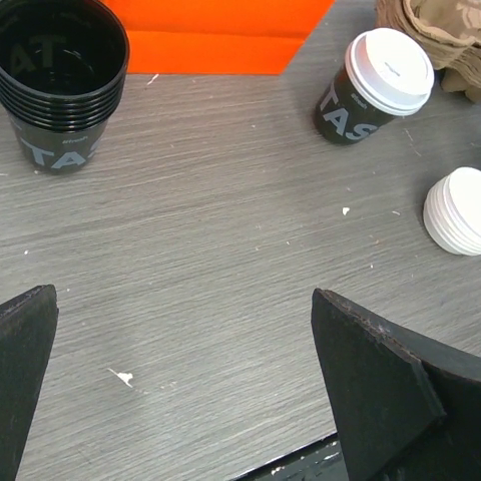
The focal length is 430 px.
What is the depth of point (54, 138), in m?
0.298
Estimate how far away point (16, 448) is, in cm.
11.5
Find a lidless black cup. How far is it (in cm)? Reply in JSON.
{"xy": [56, 40], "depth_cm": 31.6}
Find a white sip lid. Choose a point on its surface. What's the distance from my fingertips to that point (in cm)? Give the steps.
Where the fingertips would meet: pixel (183, 295), depth: about 14.9 cm
White sip lid: pixel (389, 65), depth: about 39.5 cm
Forward = object depth - fingertip depth = 39.5 - 14.9 = 24.6 cm
Right of the fingertips: about 18.5 cm
Down from the fingertips: about -18.1 cm
Straight-line distance = sqrt(forward^2 + right^2 + down^2) = sqrt(24.6^2 + 18.5^2 + (-18.1)^2) = 35.7 cm
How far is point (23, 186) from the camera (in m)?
0.367
